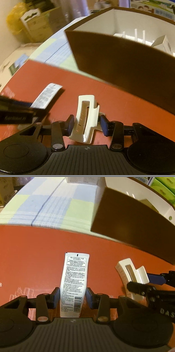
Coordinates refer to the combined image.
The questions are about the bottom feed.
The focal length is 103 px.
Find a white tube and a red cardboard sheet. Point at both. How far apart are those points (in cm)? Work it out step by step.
White tube: at (74, 282), depth ~ 16.0 cm
Red cardboard sheet: at (27, 262), depth ~ 18.8 cm
Gap across the image ~ 9.7 cm
Depth gap = 18.8 - 16.0 = 2.8 cm
Straight-line distance = sqrt(gap across the image**2 + depth gap**2) = sqrt(9.7**2 + 2.8**2) = 10.1 cm
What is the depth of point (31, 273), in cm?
18.1
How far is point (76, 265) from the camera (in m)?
0.170
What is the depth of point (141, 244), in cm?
21.8
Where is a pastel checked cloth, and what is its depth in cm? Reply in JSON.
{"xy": [51, 207], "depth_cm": 25.4}
